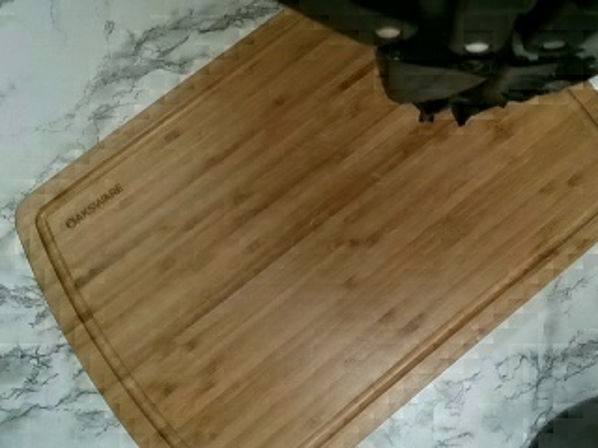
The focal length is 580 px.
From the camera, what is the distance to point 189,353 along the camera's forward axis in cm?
42.1

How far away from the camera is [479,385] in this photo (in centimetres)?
40.4

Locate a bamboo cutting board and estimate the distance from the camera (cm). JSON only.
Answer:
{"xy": [314, 271], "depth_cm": 42.0}

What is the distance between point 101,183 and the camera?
0.458 m

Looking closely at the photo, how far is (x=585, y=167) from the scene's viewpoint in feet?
1.362

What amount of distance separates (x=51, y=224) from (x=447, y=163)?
11.97 inches

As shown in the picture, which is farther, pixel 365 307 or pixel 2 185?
pixel 2 185

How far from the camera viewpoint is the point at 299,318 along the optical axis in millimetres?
415

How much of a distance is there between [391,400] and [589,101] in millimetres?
268

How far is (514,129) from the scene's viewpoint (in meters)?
0.425

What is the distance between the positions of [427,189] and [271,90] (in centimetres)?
14.4

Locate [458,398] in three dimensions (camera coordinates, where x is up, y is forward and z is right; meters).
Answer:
(-0.124, 0.404, 0.113)

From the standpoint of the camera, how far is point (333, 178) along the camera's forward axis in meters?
0.433

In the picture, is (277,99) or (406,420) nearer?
(406,420)

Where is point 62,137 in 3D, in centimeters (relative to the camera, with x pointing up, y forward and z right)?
(7.0, 48.3, -19.0)

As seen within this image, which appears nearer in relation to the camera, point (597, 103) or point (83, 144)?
point (597, 103)

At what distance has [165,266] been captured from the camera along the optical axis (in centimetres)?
43.6

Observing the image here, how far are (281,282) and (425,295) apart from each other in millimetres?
104
